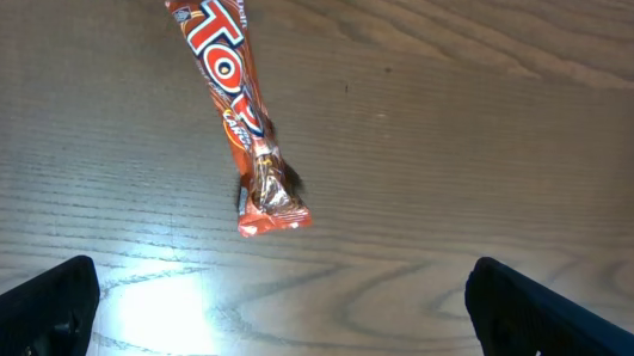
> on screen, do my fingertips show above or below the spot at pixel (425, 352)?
above
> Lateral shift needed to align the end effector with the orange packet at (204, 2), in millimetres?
46 mm to the left
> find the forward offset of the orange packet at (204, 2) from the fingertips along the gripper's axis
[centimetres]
17.7 cm
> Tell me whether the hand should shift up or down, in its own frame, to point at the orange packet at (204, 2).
up
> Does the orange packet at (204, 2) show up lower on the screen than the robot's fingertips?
no
